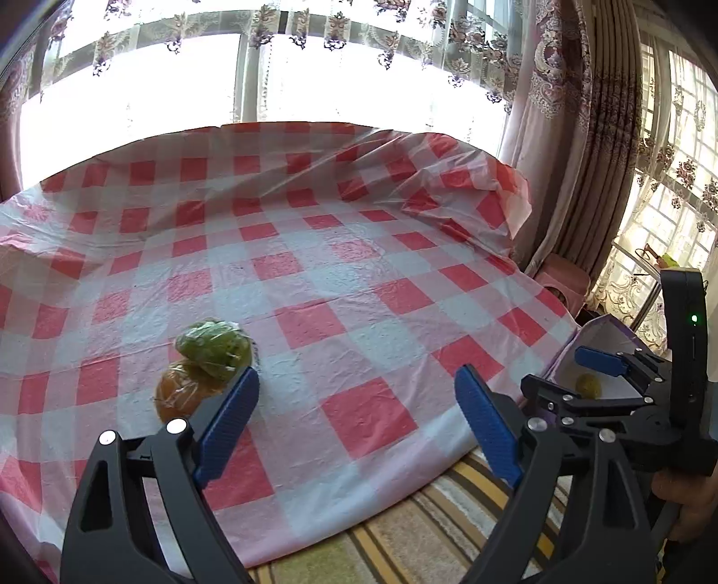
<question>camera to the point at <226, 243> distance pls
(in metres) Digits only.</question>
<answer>0.372</answer>
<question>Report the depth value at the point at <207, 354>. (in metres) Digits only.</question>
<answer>0.155</answer>
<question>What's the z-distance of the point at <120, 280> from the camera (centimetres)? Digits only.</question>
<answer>27.6</answer>
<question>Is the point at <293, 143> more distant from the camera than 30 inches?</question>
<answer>No.</answer>
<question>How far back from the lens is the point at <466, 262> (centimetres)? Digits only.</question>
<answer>40.3</answer>
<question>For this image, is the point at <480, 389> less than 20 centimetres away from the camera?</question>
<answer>Yes.</answer>
